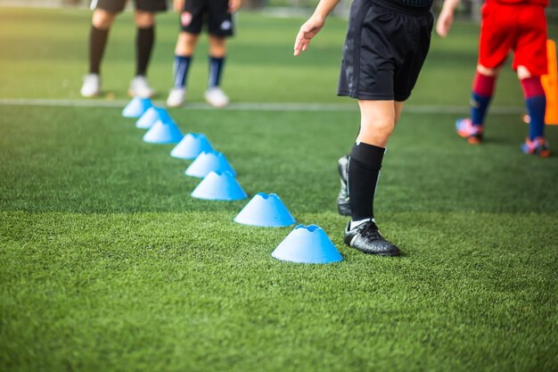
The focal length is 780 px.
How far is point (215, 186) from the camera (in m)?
4.55
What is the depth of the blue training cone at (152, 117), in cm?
674.2
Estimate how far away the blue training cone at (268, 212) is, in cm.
403.1
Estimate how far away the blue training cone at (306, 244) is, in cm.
346.9
